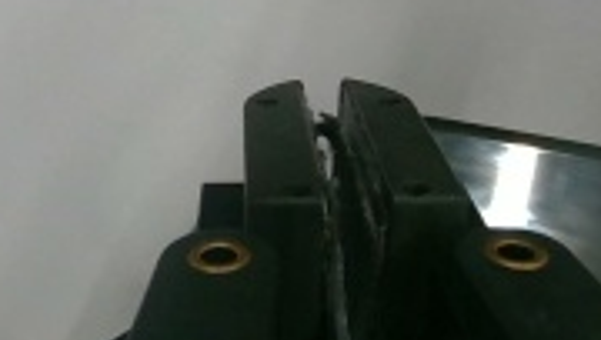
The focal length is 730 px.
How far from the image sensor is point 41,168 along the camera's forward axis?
0.242 meters

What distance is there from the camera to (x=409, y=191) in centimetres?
8.0

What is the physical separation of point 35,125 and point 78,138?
0.052ft

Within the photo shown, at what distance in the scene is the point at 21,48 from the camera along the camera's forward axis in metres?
0.260

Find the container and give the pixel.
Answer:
(565, 195)

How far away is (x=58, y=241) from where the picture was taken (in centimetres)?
23.2

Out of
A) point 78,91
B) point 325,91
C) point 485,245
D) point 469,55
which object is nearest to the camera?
point 485,245

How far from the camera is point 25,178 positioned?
239mm

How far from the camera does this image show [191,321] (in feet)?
0.209

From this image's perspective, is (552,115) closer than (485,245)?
No

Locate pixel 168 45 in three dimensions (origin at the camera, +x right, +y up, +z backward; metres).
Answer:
(-0.051, 0.048, -0.275)

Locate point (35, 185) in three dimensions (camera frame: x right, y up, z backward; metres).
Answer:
(-0.089, -0.005, -0.238)

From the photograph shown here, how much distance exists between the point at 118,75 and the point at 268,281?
211 millimetres

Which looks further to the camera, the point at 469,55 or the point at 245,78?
the point at 469,55

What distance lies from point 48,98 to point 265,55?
0.084m

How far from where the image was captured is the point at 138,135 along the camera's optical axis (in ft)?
0.838

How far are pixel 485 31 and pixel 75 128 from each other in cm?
17.7

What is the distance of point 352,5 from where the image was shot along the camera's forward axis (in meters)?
0.304
